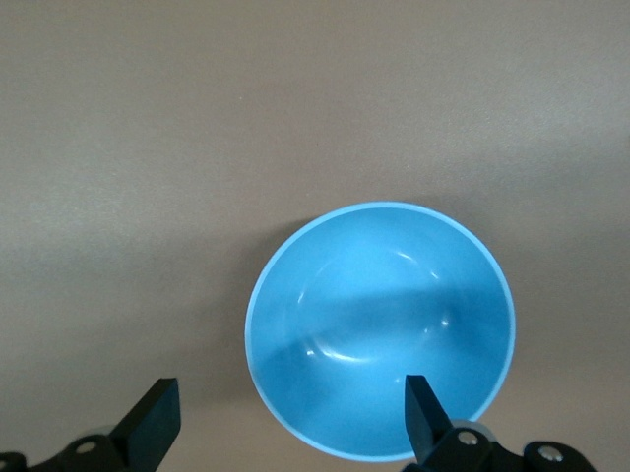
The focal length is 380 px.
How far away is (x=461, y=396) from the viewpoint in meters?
0.208

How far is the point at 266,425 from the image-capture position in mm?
251

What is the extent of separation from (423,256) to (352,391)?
9.2cm

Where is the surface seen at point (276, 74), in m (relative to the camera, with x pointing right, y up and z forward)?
(-0.025, 0.098, 0.224)

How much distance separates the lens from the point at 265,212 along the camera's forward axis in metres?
0.234

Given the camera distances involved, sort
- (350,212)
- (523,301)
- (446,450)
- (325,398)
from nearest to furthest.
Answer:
(446,450), (350,212), (325,398), (523,301)

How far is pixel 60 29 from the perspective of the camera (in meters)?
0.219

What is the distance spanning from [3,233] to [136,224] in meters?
0.082

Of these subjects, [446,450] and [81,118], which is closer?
[446,450]

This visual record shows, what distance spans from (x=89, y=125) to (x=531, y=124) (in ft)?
0.873

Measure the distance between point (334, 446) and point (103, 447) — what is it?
0.131 meters

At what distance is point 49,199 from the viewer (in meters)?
0.230

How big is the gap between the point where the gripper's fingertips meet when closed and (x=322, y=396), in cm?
6.6

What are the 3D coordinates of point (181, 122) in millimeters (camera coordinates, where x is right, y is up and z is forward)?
(-81, 70, 227)

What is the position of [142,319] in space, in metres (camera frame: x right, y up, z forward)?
(-0.111, -0.050, 0.240)

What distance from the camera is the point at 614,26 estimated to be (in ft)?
0.735

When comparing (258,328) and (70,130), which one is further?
(70,130)

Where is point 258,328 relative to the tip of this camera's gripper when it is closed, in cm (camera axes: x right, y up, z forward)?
(-2.0, 1.7, 3.1)

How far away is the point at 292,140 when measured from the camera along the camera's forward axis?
229 mm

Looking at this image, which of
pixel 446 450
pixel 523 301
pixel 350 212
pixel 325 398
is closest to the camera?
pixel 446 450

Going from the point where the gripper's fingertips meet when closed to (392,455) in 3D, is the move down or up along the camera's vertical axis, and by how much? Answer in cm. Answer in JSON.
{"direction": "down", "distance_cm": 5.2}

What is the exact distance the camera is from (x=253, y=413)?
9.83 inches

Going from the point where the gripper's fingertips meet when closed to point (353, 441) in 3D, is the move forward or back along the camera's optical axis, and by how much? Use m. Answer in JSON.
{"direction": "forward", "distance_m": 0.043}

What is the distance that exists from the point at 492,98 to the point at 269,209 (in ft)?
0.494

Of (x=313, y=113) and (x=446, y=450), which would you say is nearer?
(x=446, y=450)

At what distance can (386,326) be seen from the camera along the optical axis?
0.782 ft

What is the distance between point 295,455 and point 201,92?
24.0cm
